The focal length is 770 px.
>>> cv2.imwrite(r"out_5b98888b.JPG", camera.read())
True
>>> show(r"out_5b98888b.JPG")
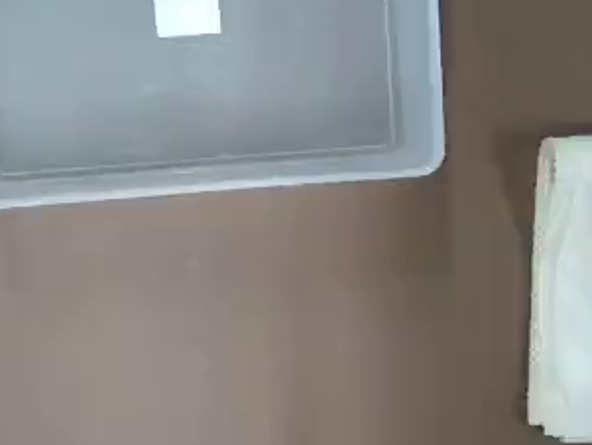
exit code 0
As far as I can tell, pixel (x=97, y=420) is 57 centimeters from the camera.
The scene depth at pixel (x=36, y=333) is 57 centimeters.
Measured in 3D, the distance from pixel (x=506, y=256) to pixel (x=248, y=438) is 24 centimeters.
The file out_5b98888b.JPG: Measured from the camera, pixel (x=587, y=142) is 55 centimeters away.
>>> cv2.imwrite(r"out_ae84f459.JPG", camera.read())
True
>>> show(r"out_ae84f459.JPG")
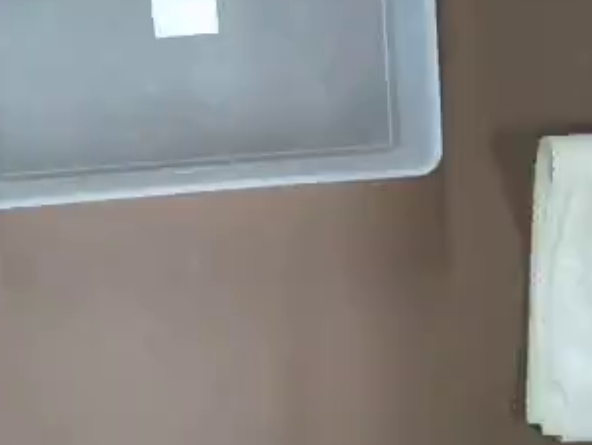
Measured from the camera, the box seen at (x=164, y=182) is 49 centimeters away.
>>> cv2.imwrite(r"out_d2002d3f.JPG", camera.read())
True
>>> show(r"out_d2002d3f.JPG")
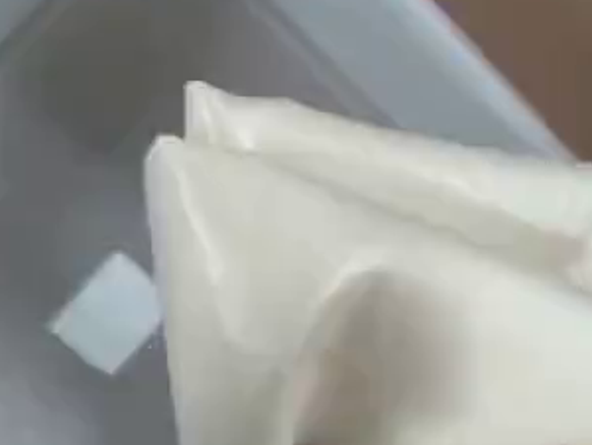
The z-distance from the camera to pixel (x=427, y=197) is 15 centimeters.
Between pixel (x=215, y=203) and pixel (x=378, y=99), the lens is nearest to pixel (x=215, y=203).
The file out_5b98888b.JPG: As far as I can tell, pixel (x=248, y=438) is 58 centimeters from the camera.
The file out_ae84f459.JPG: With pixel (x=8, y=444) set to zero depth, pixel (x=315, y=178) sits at -11 centimeters.
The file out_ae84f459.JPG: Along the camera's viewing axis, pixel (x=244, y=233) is 56 centimeters out.
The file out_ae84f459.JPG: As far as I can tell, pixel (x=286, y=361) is 57 centimeters from the camera.
